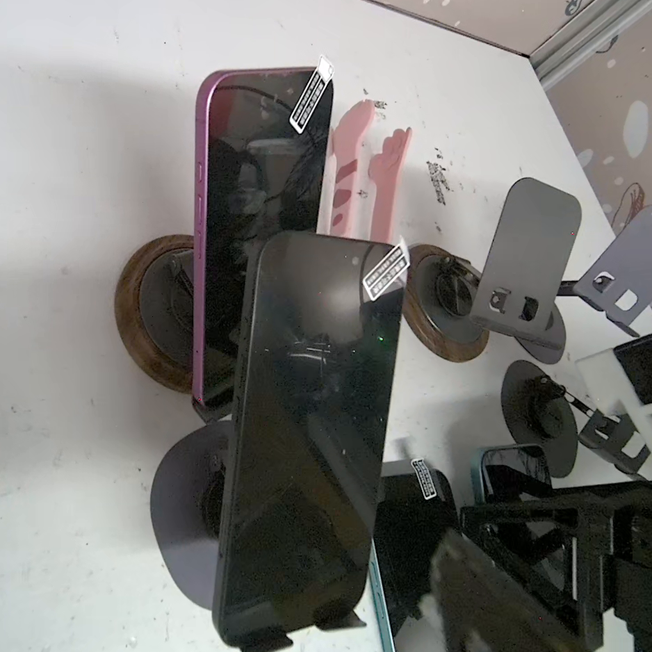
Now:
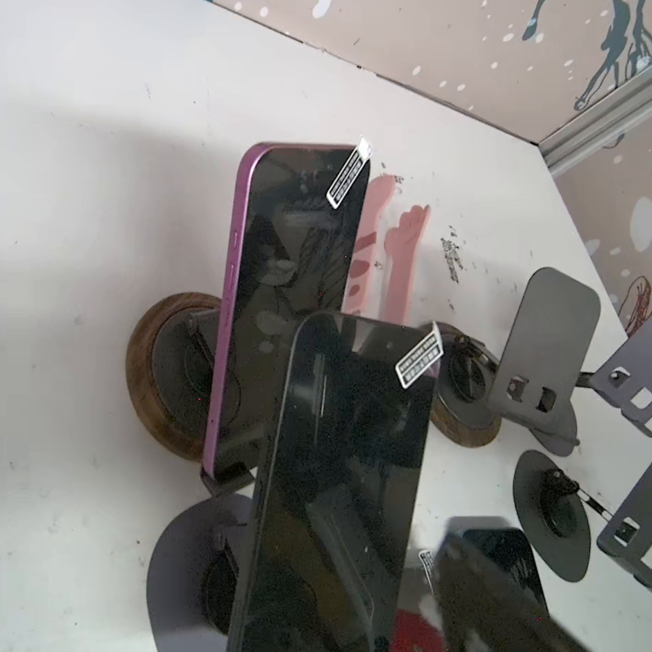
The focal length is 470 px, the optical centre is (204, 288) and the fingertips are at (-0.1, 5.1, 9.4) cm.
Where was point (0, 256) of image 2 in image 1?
out of view
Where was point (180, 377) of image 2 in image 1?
[168, 316]
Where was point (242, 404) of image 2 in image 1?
[226, 334]
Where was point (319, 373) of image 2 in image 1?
[287, 295]
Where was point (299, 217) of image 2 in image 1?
[265, 145]
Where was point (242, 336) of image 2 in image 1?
[217, 267]
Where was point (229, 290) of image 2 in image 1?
[200, 223]
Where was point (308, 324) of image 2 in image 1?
[272, 245]
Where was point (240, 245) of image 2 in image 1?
[206, 176]
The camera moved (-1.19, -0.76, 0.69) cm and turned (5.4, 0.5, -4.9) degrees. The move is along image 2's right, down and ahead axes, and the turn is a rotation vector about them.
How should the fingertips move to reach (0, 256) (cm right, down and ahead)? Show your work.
Match in image 1: out of view, so can't triangulate
Estimated depth ≈ 25.1 cm
Right of the camera = (x - centre x) * depth / focal length = (0 - 204) * 25.1 / 470 = -10.9 cm
Down from the camera = (y - centre y) * depth / focal length = (256 - 288) * 25.1 / 470 = -1.7 cm
Offset = (right, down, depth) - fingertips = (-10.9, -1.7, 25.1) - (-0.1, 5.1, 9.4) = (-10.8, -6.8, 15.7) cm
Would the fingertips close on that exact spot? no
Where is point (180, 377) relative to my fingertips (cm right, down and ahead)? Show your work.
Match in image 1: (168, 316)
Lens distortion: small
Without the rotation = (168, 316) rotated by (-5.4, -0.5, 4.9) degrees = (159, 357)
Shift in x = 159 - 180 = -21 px
Pixels from centre = 159 - 204 = -45 px
Depth = (focal length * move right - pixels from centre * move ahead) / shift = (470 * (-1.19) - (-45) * 0.69) / (-21) = (-559.3 - (-31.05)) / (-21) = -528.25 / (-21) = 25.2 cm
Right of the camera ≈ -1.3 cm
Down from the camera ≈ 4.4 cm
Offset = (right, down, depth) - fingertips = (-1.3, 4.4, 25.2) - (-0.1, 5.1, 9.4) = (-1.2, -0.7, 15.8) cm
Would the fingertips close on that exact spot? no
